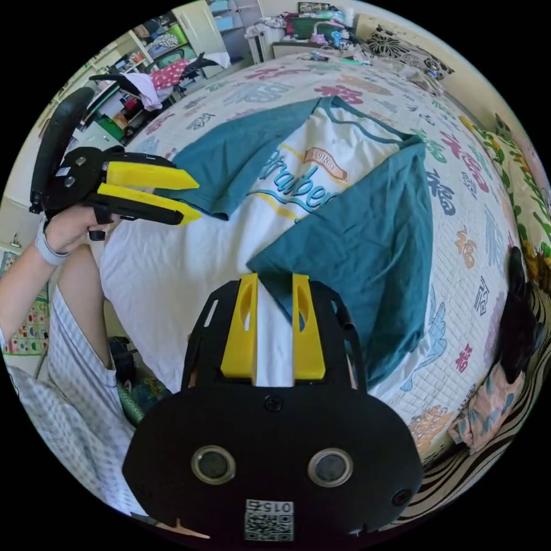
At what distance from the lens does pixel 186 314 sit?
19.3 cm

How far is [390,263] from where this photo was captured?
0.539ft

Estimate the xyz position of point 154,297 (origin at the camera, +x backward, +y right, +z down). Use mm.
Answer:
(-204, -187, 26)

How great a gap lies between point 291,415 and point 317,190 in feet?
0.73

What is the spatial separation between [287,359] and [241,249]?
0.14 metres

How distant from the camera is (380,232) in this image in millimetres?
169

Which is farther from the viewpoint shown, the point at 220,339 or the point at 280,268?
the point at 280,268

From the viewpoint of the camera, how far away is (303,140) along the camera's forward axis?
20.5 centimetres

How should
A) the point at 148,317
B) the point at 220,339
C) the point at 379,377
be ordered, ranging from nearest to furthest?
the point at 220,339 < the point at 379,377 < the point at 148,317

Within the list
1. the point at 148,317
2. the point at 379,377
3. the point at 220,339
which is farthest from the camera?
the point at 148,317

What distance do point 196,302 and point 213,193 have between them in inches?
6.18

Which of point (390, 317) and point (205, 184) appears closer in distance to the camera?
point (390, 317)

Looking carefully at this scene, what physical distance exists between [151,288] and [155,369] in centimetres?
14.0

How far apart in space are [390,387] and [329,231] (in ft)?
0.72

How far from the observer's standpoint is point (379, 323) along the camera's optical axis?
16.3 cm

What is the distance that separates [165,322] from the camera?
0.645 feet

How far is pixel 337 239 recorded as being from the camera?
17.4 centimetres

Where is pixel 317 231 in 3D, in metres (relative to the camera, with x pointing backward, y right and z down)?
(-0.179, 0.046, -0.055)

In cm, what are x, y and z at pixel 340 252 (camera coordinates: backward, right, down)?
(-17.2, 7.0, -3.1)

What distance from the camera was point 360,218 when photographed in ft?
0.57

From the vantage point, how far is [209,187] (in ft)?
0.69

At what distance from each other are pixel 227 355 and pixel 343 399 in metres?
0.05
